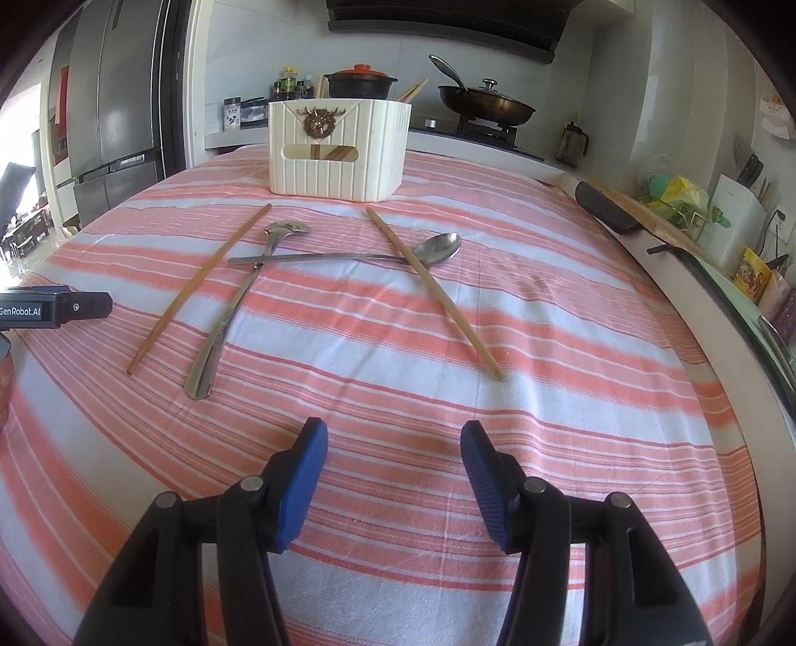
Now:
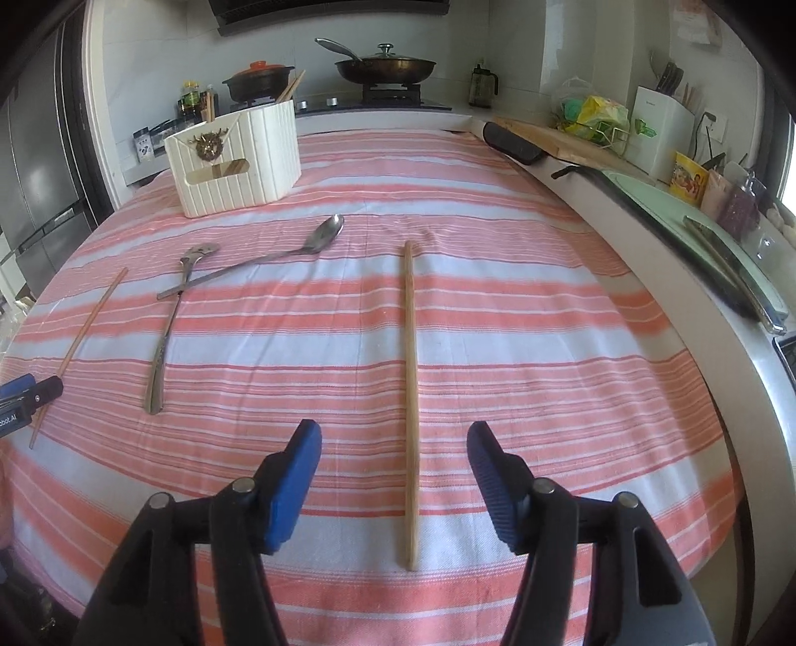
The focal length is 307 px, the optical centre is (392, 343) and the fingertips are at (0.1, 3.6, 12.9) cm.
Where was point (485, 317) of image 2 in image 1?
[597, 382]
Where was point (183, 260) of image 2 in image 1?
[267, 231]
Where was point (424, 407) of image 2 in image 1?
[544, 468]
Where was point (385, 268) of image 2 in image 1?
[501, 304]
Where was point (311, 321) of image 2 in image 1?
[422, 342]
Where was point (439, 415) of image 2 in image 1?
[557, 480]
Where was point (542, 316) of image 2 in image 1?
[643, 392]
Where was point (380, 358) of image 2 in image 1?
[503, 405]
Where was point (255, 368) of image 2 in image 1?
[349, 381]
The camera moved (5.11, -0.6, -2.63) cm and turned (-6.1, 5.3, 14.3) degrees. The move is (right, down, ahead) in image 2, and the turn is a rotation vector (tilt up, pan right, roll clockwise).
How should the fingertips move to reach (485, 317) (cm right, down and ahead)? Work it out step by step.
In image 1: (597, 382)
Lens distortion: too large to triangulate
Estimated depth ≈ 19.8 cm
Right of the camera ≈ 6.2 cm
Down from the camera ≈ -1.8 cm
Offset = (right, down, depth) - fingertips = (6.2, -1.8, 19.8) - (0.1, 3.6, 12.9) = (6.1, -5.4, 6.9) cm
Is that point where the fingertips would close? no
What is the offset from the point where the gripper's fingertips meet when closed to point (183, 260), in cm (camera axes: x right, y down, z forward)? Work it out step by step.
In image 1: (267, 231)
Lens distortion: too large to triangulate
Estimated depth ≈ 23.7 cm
Right of the camera ≈ -20.2 cm
Down from the camera ≈ -8.0 cm
Offset = (right, down, depth) - fingertips = (-20.2, -8.0, 23.7) - (0.1, 3.6, 12.9) = (-20.3, -11.6, 10.8) cm
Is that point where the fingertips would close? no
